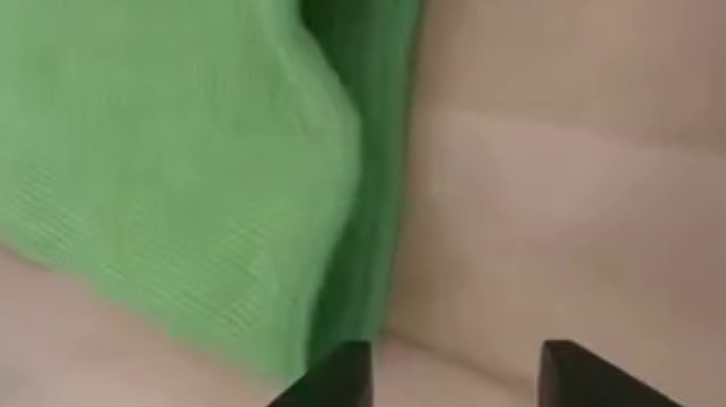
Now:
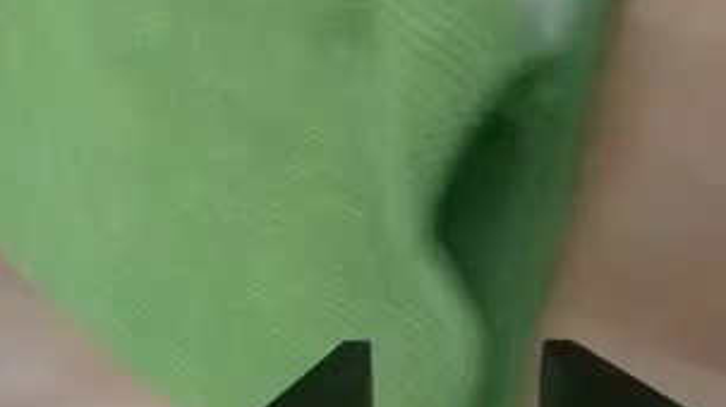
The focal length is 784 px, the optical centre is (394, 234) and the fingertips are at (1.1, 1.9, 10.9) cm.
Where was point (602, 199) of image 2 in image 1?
out of view
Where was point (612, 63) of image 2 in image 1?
out of view
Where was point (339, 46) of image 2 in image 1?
out of view
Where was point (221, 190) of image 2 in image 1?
[115, 66]
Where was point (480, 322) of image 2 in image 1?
[354, 111]
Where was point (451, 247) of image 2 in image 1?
[318, 36]
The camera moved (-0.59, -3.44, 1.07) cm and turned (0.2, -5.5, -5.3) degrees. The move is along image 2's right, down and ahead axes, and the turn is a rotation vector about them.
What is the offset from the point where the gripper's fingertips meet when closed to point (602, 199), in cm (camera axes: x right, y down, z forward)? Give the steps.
In image 1: out of view, so can't triangulate
Depth ≈ 12.5 cm
Right of the camera = (x - centre x) · depth / focal length = (602 - 394) · 12.5 / 784 = 3.3 cm
Down from the camera = (y - centre y) · depth / focal length = (199 - 234) · 12.5 / 784 = -0.6 cm
From the fingertips = (right, down, depth) - fingertips = (3.3, -0.6, 12.5) - (1.1, 1.9, 10.9) = (2.2, -2.5, 1.6) cm
Between the fingers? no
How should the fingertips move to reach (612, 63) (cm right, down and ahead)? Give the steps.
In image 1: out of view, so can't triangulate
Depth ≈ 12.0 cm
Right of the camera = (x - centre x) · depth / focal length = (612 - 394) · 12.0 / 784 = 3.3 cm
Down from the camera = (y - centre y) · depth / focal length = (63 - 234) · 12.0 / 784 = -2.6 cm
From the fingertips = (right, down, depth) - fingertips = (3.3, -2.6, 12.0) - (1.1, 1.9, 10.9) = (2.2, -4.5, 1.1) cm
Between the fingers? no
